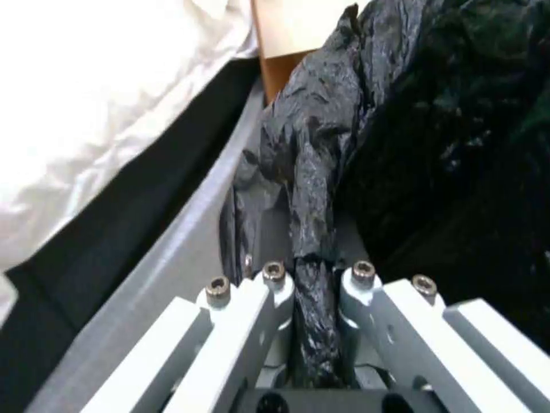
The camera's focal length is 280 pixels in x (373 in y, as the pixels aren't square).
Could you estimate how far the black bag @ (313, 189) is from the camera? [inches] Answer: About 4.1 inches from the camera.
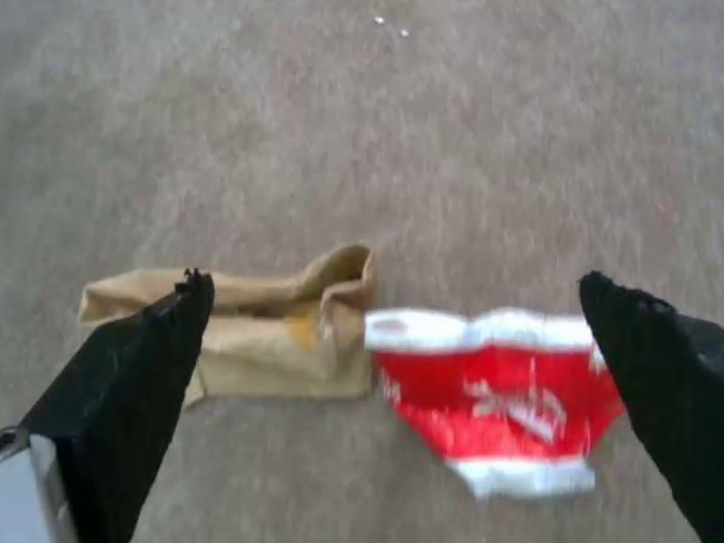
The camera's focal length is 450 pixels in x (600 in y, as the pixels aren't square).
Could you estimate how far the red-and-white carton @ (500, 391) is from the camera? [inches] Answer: About 9.0 inches from the camera.
